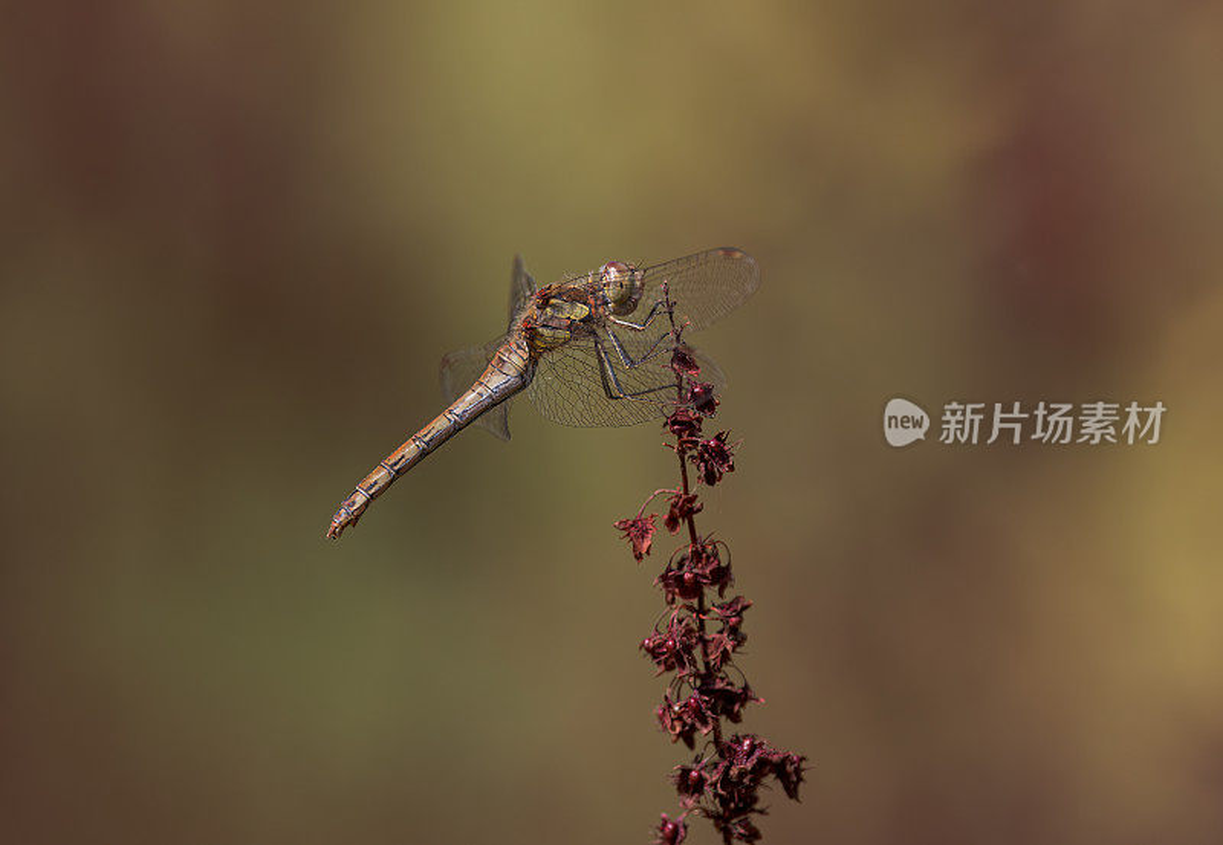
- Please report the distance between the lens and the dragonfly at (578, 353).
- 13.1 centimeters.
